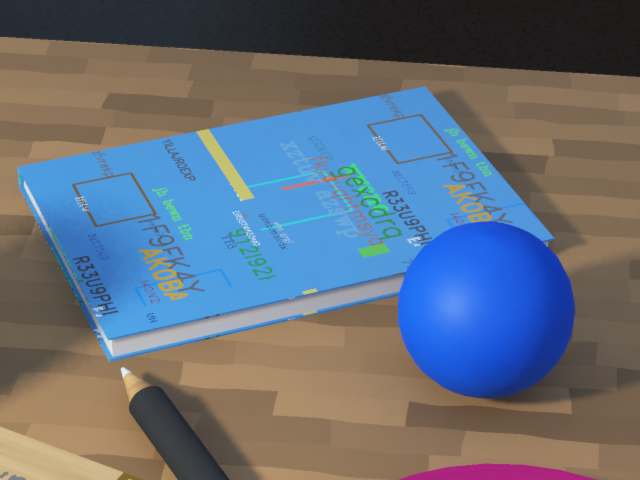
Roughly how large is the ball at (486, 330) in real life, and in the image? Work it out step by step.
Real size ≈ 7.0 cm
Edges: (486, 221), (486, 397)
Size in the image = 397 − 221 = 176 px
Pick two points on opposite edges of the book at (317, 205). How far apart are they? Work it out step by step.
Real size ≈ 20.6 cm
Edges: (59, 265), (492, 166)
Size in the image = √((492 − 59)² + (265 − 166)²) = 444 px
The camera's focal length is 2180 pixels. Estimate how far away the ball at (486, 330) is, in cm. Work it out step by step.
Distance = focal length × real size / size in the image = 2180 × 7.0 / 176 = 86.7 cm
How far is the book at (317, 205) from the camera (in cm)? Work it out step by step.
Distance = focal length × real size / size in the image = 2180 × 20.6 / 444 = 101.1 cm
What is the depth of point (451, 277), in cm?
85.2
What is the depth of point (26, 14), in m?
3.055
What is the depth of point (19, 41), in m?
1.128
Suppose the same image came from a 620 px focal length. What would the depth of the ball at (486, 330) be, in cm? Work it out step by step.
Distance = focal length × real size / size in the image = 620 × 7.0 / 176 = 24.7 cm
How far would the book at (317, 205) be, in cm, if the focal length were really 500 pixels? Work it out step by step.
Distance = focal length × real size / size in the image = 500 × 20.6 / 444 = 23.2 cm
